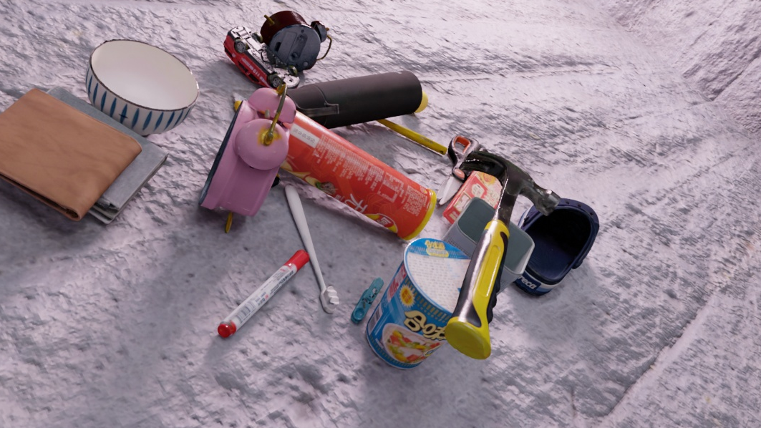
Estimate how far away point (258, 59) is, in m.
0.90
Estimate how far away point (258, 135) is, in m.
0.80
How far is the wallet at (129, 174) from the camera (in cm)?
63.1
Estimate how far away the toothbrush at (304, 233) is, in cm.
72.2
